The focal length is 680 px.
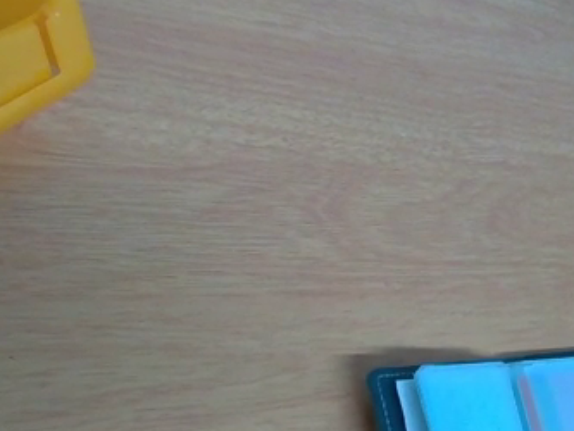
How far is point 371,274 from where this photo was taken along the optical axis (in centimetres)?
29.5

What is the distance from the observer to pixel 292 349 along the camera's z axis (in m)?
0.26

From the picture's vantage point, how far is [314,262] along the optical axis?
283mm

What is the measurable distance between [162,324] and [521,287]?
0.19 m

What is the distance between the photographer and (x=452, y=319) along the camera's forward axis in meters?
0.31

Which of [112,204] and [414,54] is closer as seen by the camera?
[112,204]

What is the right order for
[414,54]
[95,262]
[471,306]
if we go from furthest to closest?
[414,54] → [471,306] → [95,262]

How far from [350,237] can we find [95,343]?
12.2 centimetres

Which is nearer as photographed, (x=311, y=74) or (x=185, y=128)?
(x=185, y=128)

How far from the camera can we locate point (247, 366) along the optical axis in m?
0.25

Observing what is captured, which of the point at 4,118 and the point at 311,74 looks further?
the point at 311,74

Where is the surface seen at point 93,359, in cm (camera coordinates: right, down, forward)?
(-6.5, 4.9, 22.4)

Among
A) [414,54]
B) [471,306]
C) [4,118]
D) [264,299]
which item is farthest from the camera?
[414,54]

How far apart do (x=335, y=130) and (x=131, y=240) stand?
0.386 feet

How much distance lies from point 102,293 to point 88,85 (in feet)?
0.28

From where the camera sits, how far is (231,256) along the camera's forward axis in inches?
10.47

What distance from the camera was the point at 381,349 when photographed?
0.28 metres

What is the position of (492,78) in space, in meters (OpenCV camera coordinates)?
(0.119, -0.079, 0.395)

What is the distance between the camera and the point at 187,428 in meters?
0.23

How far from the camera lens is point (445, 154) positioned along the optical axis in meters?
0.35

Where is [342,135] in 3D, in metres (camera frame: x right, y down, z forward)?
(0.026, -0.038, 0.321)

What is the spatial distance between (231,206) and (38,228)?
77 millimetres

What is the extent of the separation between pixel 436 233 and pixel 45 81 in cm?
18.9
